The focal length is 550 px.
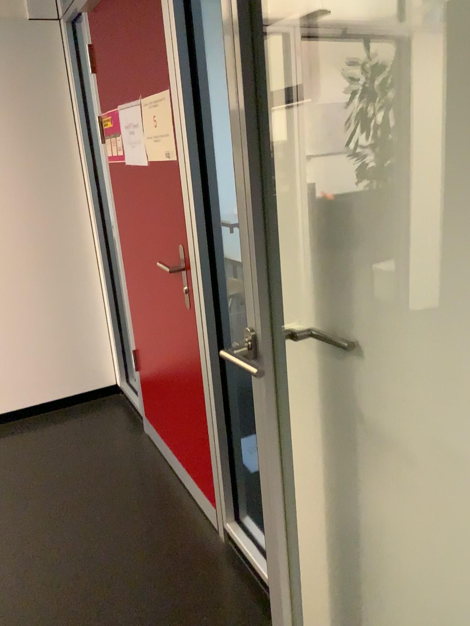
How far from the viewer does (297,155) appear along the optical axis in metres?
1.14

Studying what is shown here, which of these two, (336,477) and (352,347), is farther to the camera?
(336,477)

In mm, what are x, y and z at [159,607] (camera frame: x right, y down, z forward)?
(-245, 965, 1828)

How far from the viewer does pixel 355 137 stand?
0.96 m

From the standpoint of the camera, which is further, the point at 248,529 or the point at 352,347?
the point at 248,529

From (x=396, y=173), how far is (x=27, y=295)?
2.62 metres

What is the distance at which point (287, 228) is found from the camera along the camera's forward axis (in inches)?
48.6

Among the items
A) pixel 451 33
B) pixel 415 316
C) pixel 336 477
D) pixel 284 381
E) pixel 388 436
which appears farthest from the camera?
pixel 336 477

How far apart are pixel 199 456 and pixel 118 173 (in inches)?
49.3

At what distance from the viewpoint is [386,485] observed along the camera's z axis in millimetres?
1084

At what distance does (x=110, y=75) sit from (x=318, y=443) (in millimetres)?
1696

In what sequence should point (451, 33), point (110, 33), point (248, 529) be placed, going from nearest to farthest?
1. point (451, 33)
2. point (248, 529)
3. point (110, 33)

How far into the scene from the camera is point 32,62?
9.33 ft

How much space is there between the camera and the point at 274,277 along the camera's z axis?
1054 mm

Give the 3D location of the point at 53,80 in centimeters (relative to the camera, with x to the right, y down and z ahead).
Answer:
(-96, -123, 291)

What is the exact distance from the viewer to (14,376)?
3153mm

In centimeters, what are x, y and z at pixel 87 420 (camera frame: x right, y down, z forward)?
(-85, 62, 319)

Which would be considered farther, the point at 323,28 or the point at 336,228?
the point at 336,228

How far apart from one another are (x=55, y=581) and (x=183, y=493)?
2.04 feet

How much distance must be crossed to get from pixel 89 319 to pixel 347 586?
236cm

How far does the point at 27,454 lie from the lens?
9.40 feet

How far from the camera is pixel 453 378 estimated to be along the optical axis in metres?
0.86

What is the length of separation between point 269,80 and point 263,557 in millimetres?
1287
